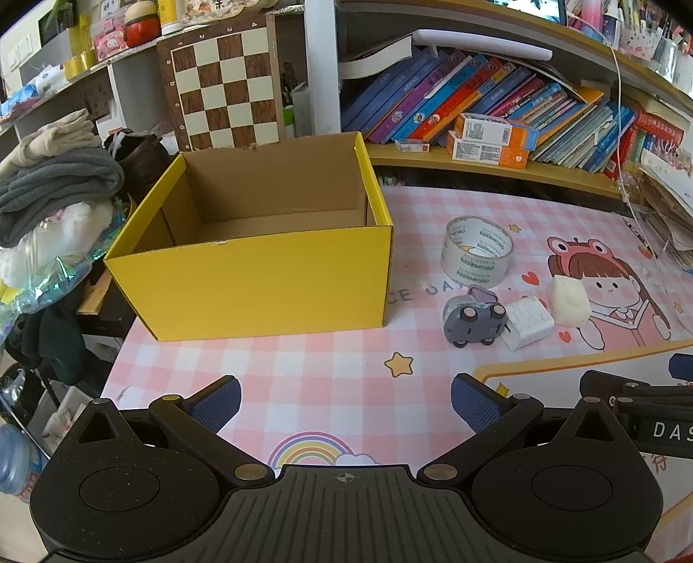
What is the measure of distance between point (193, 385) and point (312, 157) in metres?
0.301

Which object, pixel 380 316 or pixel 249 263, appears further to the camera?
pixel 380 316

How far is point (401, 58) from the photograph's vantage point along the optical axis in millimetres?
389

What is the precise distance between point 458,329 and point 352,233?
0.130 m

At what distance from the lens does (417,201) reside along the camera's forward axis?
0.472 metres

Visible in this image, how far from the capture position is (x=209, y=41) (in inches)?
10.32

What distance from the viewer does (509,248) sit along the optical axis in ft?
1.101

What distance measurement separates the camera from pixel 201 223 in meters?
0.432

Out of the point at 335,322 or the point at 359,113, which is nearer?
the point at 335,322

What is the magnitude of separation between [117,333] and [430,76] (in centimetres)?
61.1

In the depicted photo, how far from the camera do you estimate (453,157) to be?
0.495 metres

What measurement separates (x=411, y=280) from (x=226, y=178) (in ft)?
0.900

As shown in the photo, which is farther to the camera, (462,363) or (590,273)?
(590,273)

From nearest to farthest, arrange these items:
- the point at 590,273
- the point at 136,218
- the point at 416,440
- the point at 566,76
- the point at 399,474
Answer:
the point at 399,474
the point at 416,440
the point at 136,218
the point at 590,273
the point at 566,76

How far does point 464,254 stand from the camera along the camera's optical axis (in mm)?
323

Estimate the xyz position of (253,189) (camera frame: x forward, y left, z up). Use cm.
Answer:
(40.8, 12.8, 14.9)

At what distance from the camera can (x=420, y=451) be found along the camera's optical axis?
0.228m

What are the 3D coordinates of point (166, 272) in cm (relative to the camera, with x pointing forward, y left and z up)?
(23.3, 14.7, 2.2)

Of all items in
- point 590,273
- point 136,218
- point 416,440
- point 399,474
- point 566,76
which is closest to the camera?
point 399,474

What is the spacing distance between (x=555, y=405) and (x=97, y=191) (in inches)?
22.95

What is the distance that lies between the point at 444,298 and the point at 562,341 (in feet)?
0.469

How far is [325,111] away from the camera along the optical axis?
420 mm

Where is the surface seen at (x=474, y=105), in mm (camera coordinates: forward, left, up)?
(469, -228, 346)
